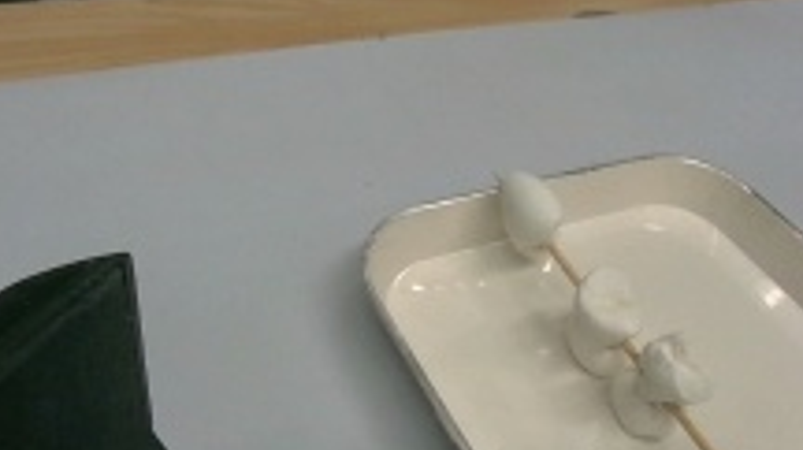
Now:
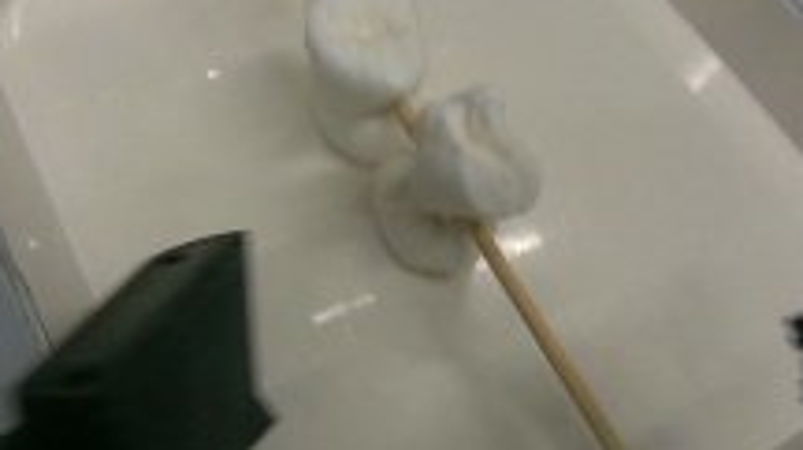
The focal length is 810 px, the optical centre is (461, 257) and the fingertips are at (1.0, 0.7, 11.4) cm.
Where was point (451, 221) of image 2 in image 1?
[661, 406]
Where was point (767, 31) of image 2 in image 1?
out of view
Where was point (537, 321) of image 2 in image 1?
out of view
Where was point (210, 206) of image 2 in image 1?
[515, 400]
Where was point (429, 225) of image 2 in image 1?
[648, 409]
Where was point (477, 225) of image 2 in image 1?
[677, 408]
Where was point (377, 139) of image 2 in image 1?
[610, 362]
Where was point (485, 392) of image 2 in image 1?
out of view
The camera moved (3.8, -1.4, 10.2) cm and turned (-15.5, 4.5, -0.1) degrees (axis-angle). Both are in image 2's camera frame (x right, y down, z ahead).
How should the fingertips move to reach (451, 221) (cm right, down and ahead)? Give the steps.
Match in image 1: (661, 406)
Lens distortion: small
With the camera's turn undone = (661, 406) rotated by (15.5, -4.5, 0.1) degrees = (592, 185)
Disparity in x = 592 - 451 = 141 px
Pixels from centre = 592 - 461 = 131 px
Depth = (focal length * move right - pixels from centre * move ahead) / disparity = (810 * 3.8 - 131 * 10.2) / 141 = (3078 - 1336.2) / 141 = 1741.8 / 141 = 12.4 cm
Right of the camera = (x - centre x) * depth / focal length = (451 - 461) * 12.4 / 810 = -0.2 cm
Down from the camera = (y - centre y) * depth / focal length = (221 - 257) * 12.4 / 810 = -0.6 cm
Offset = (right, down, depth) - fingertips = (-0.2, -0.6, 12.4) - (1.0, 0.7, 11.4) = (-1.2, -1.3, 1.0) cm
Would closing now pinch that exact spot? maybe
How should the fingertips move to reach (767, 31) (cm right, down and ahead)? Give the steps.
Match in image 1: out of view, so can't triangulate
Estimated depth: about 16.6 cm
Right of the camera = (x - centre x) * depth / focal length = (767 - 461) * 16.6 / 810 = 6.3 cm
Down from the camera = (y - centre y) * depth / focal length = (31 - 257) * 16.6 / 810 = -4.6 cm
Offset = (right, down, depth) - fingertips = (6.3, -4.6, 16.6) - (1.0, 0.7, 11.4) = (5.3, -5.3, 5.2) cm
Would closing now pinch that exact spot? no
